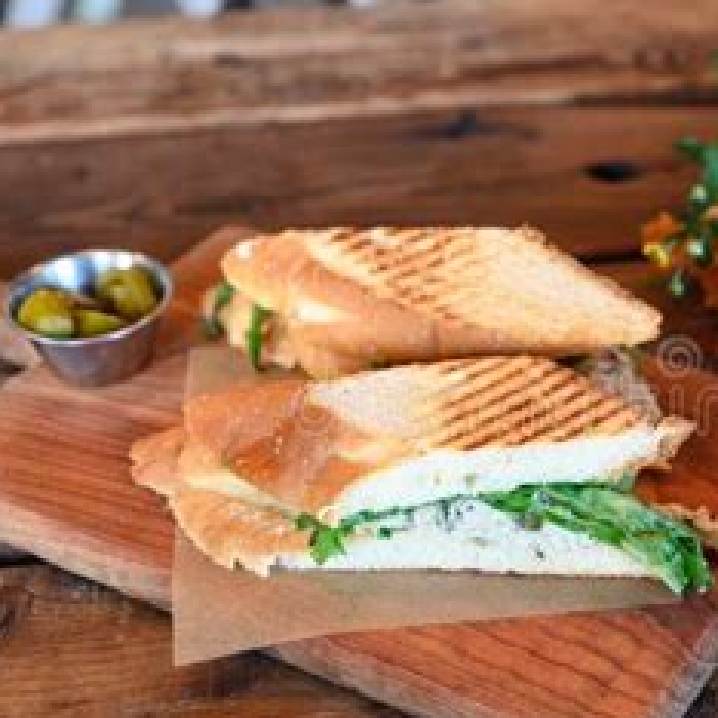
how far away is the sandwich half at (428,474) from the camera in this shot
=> About 63.9 cm
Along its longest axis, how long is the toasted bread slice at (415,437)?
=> About 14.3 cm
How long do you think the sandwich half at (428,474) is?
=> About 16.6 cm
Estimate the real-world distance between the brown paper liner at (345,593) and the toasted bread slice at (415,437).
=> About 4.8 cm
